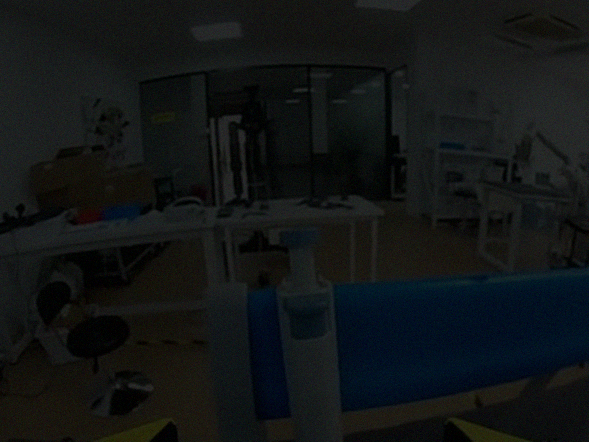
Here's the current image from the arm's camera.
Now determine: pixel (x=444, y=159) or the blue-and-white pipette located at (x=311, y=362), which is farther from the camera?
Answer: pixel (x=444, y=159)
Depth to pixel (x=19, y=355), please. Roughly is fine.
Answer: 1.8 metres
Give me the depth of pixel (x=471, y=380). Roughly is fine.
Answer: 0.2 metres
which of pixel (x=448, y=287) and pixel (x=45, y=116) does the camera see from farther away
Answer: pixel (x=45, y=116)
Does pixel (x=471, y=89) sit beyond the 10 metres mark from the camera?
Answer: no
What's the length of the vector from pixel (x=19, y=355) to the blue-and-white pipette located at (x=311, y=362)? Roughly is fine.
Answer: 2.6 metres
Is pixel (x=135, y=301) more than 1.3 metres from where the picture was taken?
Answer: yes
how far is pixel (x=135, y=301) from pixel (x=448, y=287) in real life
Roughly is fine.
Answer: 2.8 metres
